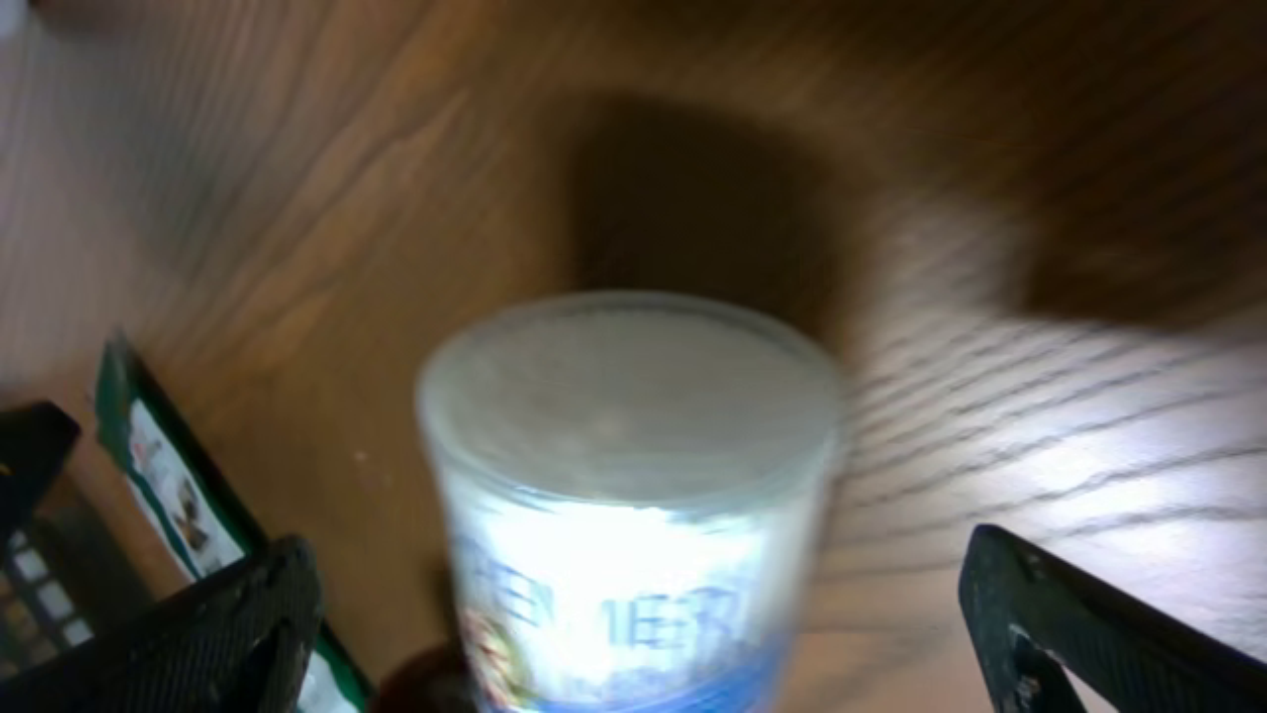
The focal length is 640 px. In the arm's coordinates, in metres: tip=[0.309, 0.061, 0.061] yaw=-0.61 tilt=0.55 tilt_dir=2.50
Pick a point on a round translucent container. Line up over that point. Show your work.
Round translucent container: at (697, 472)
Going straight down, the gripper lands at: (639, 573)
Offset right in the picture ≈ 0.004 m
Offset up in the picture ≈ 0.014 m
Picture right, in the arm's axes = (cos(yaw), sin(yaw)) = (cos(-0.61), sin(-0.61)) = (0.820, -0.573)
Picture up, in the arm's axes = (-sin(yaw), cos(yaw)) = (0.573, 0.820)
Move = offset right * picture right + offset up * picture up = 0.004 * (0.820, -0.573) + 0.014 * (0.573, 0.820) = (0.011, 0.009) m
Goal = tip + move = (0.309, 0.061) + (0.011, 0.009) = (0.320, 0.070) m
Distance to move = sqrt(0.011^2 + 0.009^2) = 0.014 m
Lined up already (within 0.02 m)? 0.014 < 0.02, so yes
